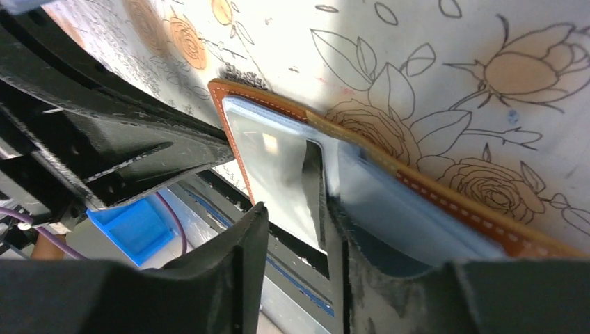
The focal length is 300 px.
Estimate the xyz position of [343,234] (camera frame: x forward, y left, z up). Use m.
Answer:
(0.102, -0.015, -0.021)

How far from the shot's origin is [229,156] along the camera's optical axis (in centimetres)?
18.0

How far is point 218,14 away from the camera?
0.397 ft

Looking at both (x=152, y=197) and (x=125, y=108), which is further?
(x=152, y=197)

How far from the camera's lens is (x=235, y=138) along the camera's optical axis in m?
0.157

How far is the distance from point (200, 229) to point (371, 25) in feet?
1.418

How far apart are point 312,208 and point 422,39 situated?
9.5cm

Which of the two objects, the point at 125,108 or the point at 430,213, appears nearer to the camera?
the point at 430,213

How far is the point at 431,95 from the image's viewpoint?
8.1 centimetres

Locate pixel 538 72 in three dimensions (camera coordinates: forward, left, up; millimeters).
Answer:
(62, -50, 20)

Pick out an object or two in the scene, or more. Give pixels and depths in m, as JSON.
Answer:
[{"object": "dark strip", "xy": [313, 184], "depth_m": 0.135}]

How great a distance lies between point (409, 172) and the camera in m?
0.101

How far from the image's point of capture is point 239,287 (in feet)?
0.282

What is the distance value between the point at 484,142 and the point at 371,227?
0.182ft

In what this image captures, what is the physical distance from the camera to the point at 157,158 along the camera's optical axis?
0.174 metres

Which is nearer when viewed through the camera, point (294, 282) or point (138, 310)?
point (138, 310)

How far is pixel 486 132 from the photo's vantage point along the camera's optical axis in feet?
0.252

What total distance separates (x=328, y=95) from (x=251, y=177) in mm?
84
